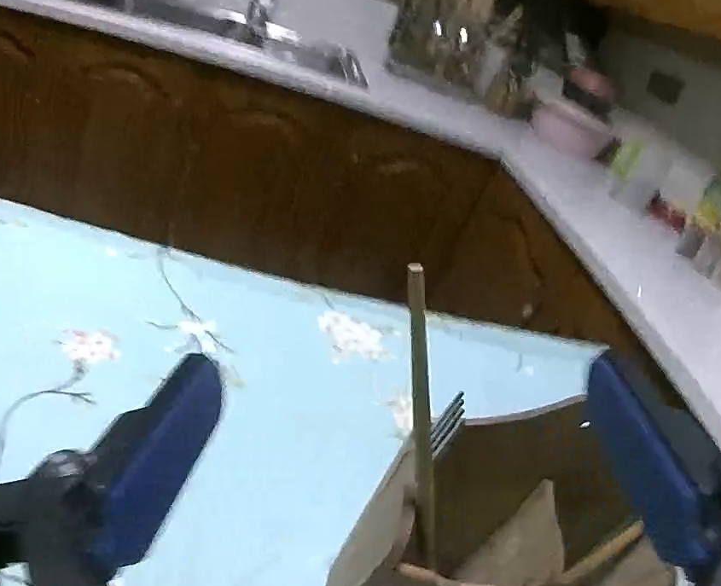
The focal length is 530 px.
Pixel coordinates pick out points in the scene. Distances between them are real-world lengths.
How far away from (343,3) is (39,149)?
0.981 metres

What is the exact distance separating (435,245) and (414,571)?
3.857 feet

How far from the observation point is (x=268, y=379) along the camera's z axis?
41.6cm

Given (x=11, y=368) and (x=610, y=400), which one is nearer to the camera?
(x=610, y=400)

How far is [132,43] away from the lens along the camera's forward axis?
3.166 feet

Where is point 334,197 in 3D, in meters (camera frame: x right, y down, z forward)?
(-0.063, -0.224, 1.229)

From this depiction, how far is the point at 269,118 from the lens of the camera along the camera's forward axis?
1.101 metres

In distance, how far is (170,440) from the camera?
0.295ft

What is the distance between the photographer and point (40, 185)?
1.131m

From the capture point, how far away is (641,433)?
0.083 m

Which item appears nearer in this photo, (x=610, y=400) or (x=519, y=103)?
(x=610, y=400)

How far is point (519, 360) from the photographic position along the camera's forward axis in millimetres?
553

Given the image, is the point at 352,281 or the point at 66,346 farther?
the point at 352,281

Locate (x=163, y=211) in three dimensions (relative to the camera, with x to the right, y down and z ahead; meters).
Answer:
(-0.481, -0.186, 1.208)

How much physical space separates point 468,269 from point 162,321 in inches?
36.66

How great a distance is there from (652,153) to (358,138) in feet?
2.304

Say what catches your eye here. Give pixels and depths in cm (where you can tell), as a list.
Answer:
- tabletop (101,338): 37.3 cm
- long wooden chopstick (420,407)

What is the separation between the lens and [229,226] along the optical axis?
1.250 metres
